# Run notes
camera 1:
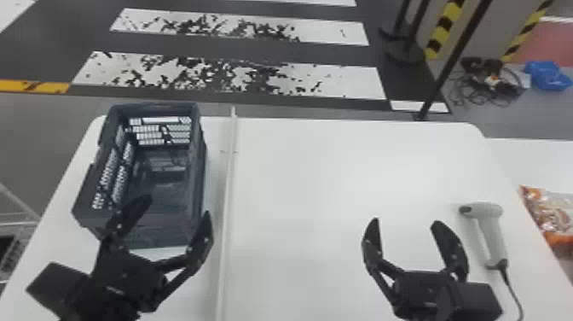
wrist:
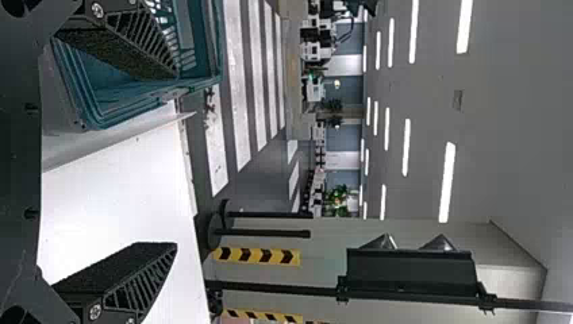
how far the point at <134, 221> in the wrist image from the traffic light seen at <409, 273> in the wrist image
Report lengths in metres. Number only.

1.64

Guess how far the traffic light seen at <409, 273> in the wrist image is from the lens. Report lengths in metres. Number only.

1.70

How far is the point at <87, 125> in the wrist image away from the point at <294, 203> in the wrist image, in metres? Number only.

8.37

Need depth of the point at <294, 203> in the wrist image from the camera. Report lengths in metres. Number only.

8.49

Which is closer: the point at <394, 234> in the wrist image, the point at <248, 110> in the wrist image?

point at <394, 234> in the wrist image

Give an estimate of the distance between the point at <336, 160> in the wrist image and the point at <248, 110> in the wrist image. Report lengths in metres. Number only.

9.56

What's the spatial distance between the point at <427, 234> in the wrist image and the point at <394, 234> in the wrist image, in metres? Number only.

0.31

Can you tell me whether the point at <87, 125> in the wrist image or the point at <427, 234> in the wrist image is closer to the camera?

point at <87, 125> in the wrist image

